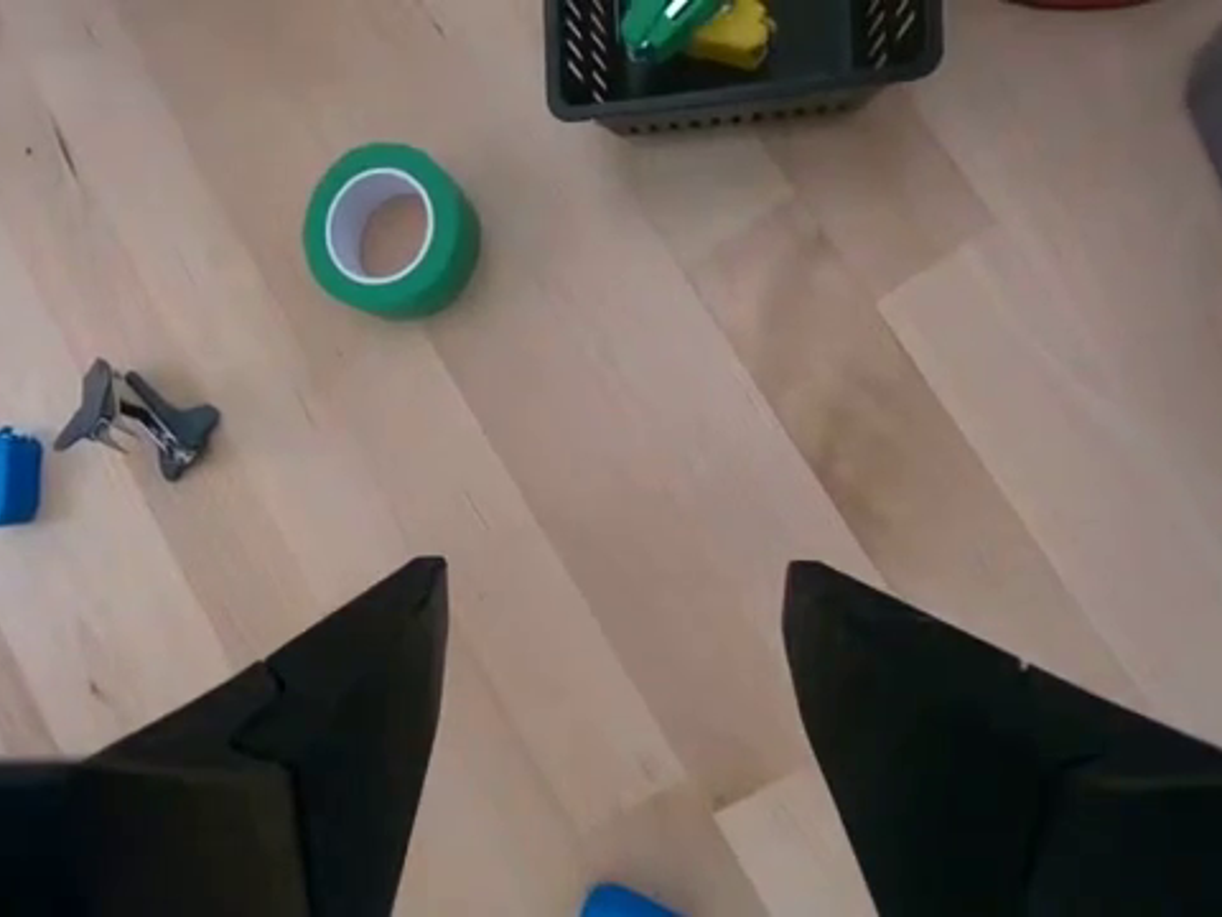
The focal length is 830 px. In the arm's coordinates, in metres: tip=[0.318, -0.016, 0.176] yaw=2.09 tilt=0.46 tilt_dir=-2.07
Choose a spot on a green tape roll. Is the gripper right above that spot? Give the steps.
Green tape roll: pixel (383, 174)
Where the gripper would land: (714, 523)
Offset right in the image ≈ -0.116 m
Offset up in the image ≈ 0.126 m
Image right, in the arm's axes = (cos(yaw), sin(yaw)) = (cos(2.09), sin(2.09)) = (-0.496, 0.868)
Image up, in the arm's axes = (-sin(yaw), cos(yaw)) = (-0.868, -0.496)
Move = offset right * image right + offset up * image up = -0.116 * (-0.496, 0.868) + 0.126 * (-0.868, -0.496) = (-0.052, -0.163) m
Goal = tip + move = (0.318, -0.016) + (-0.052, -0.163) = (0.266, -0.179) m
Distance to move = sqrt((-0.052)^2 + (-0.163)^2) = 0.171 m
Lined up (within 0.02 m)? 0.171 >= 0.02, so no
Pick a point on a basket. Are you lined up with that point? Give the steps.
Basket: pixel (851, 47)
Where the gripper would land: (714, 523)
Offset right in the image ≈ 0.047 m
Offset up in the image ≈ 0.163 m
Image right, in the arm's axes = (cos(yaw), sin(yaw)) = (cos(2.09), sin(2.09)) = (-0.496, 0.868)
Image up, in the arm's axes = (-sin(yaw), cos(yaw)) = (-0.868, -0.496)
Move = offset right * image right + offset up * image up = 0.047 * (-0.496, 0.868) + 0.163 * (-0.868, -0.496) = (-0.165, -0.040) m
Goal = tip + move = (0.318, -0.016) + (-0.165, -0.040) = (0.153, -0.056) m
Distance to move = sqrt((-0.165)^2 + (-0.040)^2) = 0.170 m
Lined up (within 0.02 m)? 0.170 >= 0.02, so no
